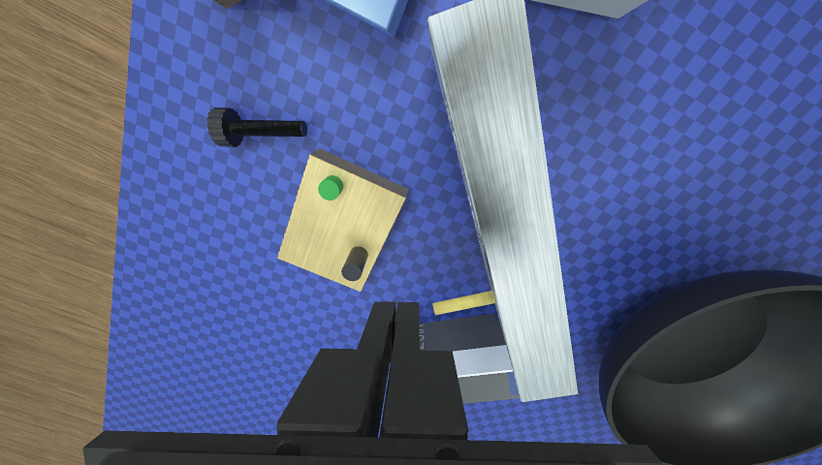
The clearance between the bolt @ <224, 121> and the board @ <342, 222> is 0.01 m.
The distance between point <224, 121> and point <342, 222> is 0.09 m.
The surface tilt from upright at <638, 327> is 12°.
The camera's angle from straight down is 26°.
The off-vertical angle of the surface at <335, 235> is 90°.
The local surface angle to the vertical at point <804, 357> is 45°.
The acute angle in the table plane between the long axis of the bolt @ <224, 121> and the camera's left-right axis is 0°.
